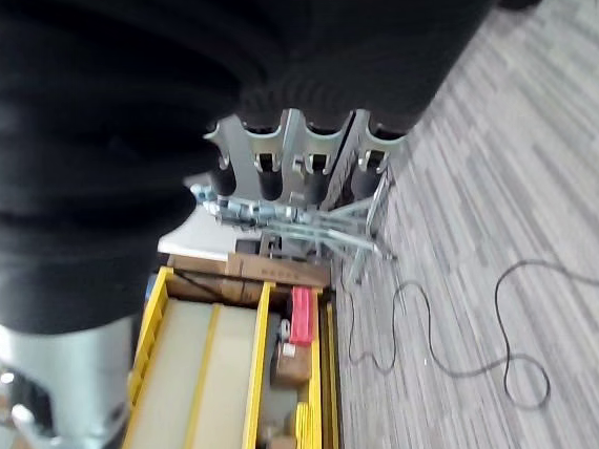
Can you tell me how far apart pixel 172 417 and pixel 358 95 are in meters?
2.545

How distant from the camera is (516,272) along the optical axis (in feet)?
3.464

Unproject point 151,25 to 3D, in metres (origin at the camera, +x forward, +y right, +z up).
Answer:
(0.059, -0.026, 0.035)

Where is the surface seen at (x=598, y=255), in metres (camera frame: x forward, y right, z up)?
(0.842, 0.722, -0.078)

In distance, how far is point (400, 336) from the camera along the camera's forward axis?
158.8 centimetres

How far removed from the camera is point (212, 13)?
6.4 centimetres

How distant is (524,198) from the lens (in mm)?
1097

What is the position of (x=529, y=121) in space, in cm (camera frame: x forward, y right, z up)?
(115.2, 74.1, 33.1)

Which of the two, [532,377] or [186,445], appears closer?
[532,377]

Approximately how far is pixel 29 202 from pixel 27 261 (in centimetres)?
1.6

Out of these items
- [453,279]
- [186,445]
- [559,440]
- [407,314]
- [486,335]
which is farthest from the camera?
[186,445]

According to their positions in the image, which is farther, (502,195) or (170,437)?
(170,437)

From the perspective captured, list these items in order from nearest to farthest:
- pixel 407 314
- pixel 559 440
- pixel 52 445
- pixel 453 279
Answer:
pixel 52 445, pixel 559 440, pixel 453 279, pixel 407 314

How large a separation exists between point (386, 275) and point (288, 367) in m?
0.935

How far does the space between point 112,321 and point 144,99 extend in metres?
0.065

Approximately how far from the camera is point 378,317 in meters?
1.827

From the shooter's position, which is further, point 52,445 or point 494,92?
point 494,92

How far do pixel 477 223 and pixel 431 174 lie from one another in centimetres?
45.4

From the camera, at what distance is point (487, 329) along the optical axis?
1112 millimetres

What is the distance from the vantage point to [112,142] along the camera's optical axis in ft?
0.218

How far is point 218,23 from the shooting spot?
0.066m

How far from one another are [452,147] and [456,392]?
1010mm

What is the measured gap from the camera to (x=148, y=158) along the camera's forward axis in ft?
0.237
